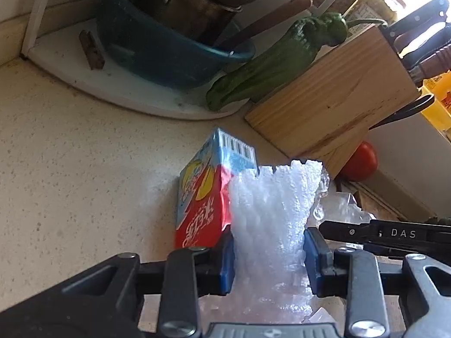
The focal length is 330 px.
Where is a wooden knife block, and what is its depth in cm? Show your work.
Position in the image: (321, 115)
Edge pixels: (308, 69), (361, 140)
Size in the image = sqrt((361 - 308)^2 + (140 - 69)^2) = 89 px
Physical size ≈ 11.6 cm
Distance = focal length * physical size / size in the image = 330 * 11.6 / 89 = 43.0 cm
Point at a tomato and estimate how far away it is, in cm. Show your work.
Position in the image: (362, 164)
Edge pixels: (351, 180), (374, 148)
Size in the image = sqrt((374 - 351)^2 + (180 - 148)^2) = 39 px
Physical size ≈ 6.2 cm
Distance = focal length * physical size / size in the image = 330 * 6.2 / 39 = 52.5 cm
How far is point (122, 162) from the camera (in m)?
0.26
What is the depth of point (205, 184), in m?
0.24
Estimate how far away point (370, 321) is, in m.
0.06
